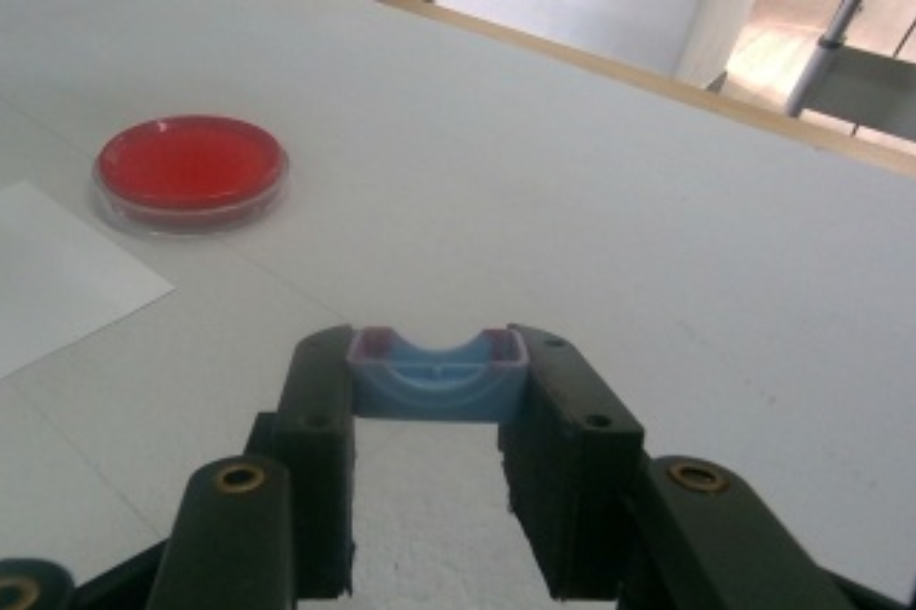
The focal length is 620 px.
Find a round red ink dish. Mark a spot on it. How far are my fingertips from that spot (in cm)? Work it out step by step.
Where the fingertips would meet: pixel (423, 379), depth ≈ 11.2 cm
Round red ink dish: pixel (190, 170), depth ≈ 25.7 cm
Ahead = object depth − fingertip depth = 25.7 − 11.2 = 14.5 cm
Right of the fingertips ≈ -8.5 cm
Down from the fingertips ≈ -7.8 cm
Total distance = √(ahead² + right² + down²) = √(14.5² + (-8.5)² + (-7.8)²) = 18.5 cm
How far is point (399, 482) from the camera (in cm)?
16.9
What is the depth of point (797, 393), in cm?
20.5
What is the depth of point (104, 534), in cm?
15.2
